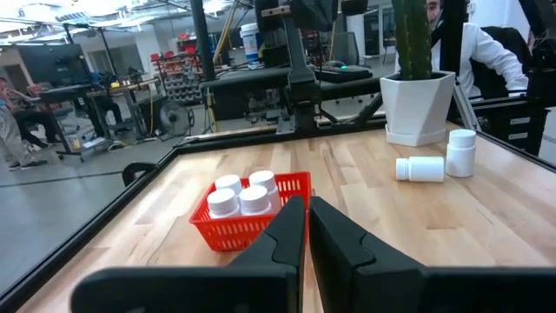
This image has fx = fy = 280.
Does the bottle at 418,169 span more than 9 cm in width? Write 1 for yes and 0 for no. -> 0
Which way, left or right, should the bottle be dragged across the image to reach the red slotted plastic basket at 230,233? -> Left.
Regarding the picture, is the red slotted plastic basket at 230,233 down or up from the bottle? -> Down.
